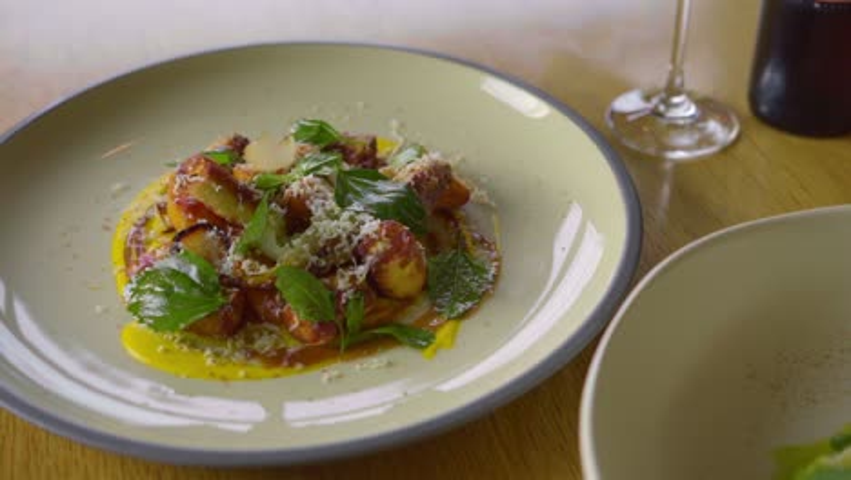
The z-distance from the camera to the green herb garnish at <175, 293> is 56.6 cm.
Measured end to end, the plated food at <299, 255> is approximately 15.8 cm.
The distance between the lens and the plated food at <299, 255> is 58.6 cm.
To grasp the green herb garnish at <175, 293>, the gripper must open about 2.8 cm.
